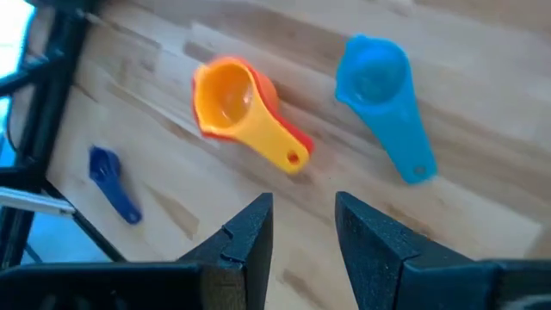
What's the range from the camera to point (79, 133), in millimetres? The camera is 479mm from point (79, 133).
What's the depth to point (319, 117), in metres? The camera is 0.295m from point (319, 117).
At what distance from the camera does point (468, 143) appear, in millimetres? Point (468, 143) sits about 238mm away.
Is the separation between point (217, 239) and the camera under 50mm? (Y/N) N
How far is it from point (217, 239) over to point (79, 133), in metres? Looks like 0.536m.
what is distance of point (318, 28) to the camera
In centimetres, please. Close to 29.5cm.
